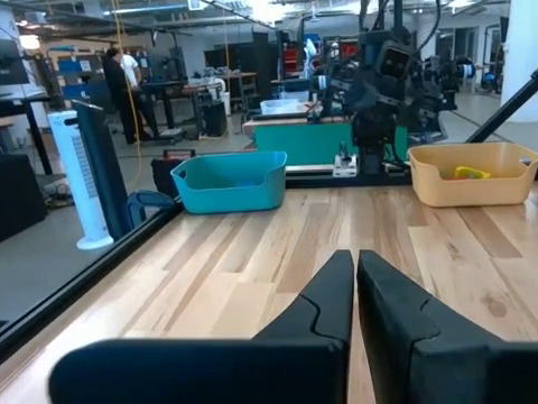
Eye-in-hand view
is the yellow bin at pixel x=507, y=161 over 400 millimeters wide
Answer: Nope.
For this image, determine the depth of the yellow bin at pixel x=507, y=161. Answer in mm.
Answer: About 687 millimeters.
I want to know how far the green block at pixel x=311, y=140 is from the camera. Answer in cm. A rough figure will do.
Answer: About 171 centimeters.
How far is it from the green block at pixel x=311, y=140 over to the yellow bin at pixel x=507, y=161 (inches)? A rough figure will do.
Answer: About 44 inches.
